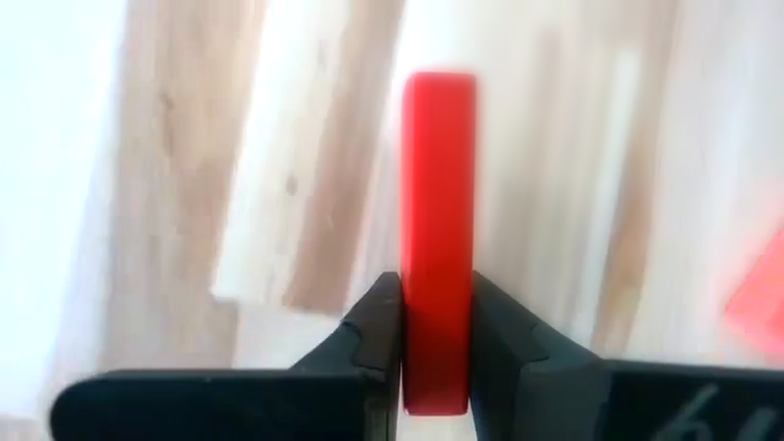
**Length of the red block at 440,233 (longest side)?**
roughly 7.1 centimetres

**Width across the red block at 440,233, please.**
roughly 1.5 centimetres

